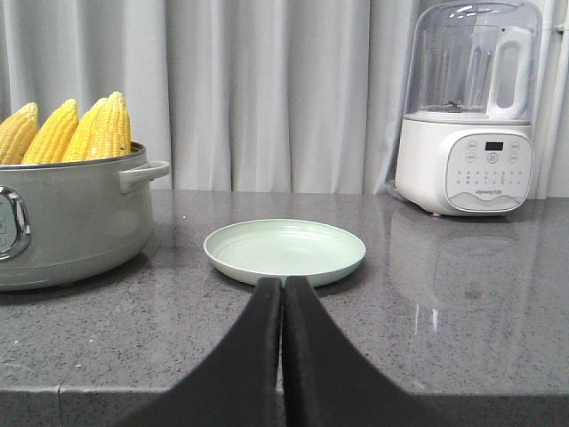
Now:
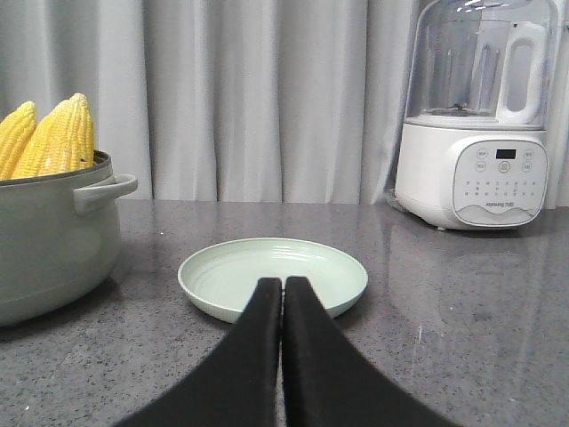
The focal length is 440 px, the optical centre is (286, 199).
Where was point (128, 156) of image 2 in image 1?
[151, 149]
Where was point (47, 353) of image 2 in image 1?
[100, 305]
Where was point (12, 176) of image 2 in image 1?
[61, 161]
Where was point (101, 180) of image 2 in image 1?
[139, 165]
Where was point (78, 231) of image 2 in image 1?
[122, 207]
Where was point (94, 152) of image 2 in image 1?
[130, 143]
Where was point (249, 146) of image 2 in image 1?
[261, 140]
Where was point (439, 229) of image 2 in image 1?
[434, 215]
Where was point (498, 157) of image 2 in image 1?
[487, 149]
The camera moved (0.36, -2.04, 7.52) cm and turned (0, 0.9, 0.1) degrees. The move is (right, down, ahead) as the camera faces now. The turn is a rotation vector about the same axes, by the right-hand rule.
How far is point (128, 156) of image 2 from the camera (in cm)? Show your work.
In image 1: (151, 149)
Lens distortion: small
Corrected for the turn = (151, 149) rotated by (0, -0.9, -0.1) degrees = (143, 149)
Parallax in x = 143 - 128 = 15 px
Pixels from centre = 143 - 286 = -143 px
Depth = (focal length · move right - pixels from centre · move ahead) / parallax = (440 · 0.36 - (-143) · 7.52) / 15 = (158.4 - (-1075.36)) / 15 = 1233.76 / 15 = 82.3 cm
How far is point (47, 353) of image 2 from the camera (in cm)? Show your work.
In image 1: (100, 305)
Lens distortion: small
Corrected for the turn = (100, 305) rotated by (0, -0.9, -0.1) degrees = (92, 306)
Parallax in y = 306 - 353 = -47 px
Pixels from centre = 306 - 199 = 107 px
Depth = (focal length · move down - pixels from centre · move ahead) / parallax = (440 · (-2.04) - 107 · 7.52) / (-47) = (-897.6 - 804.64) / (-47) = -1702.24 / (-47) = 36.2 cm
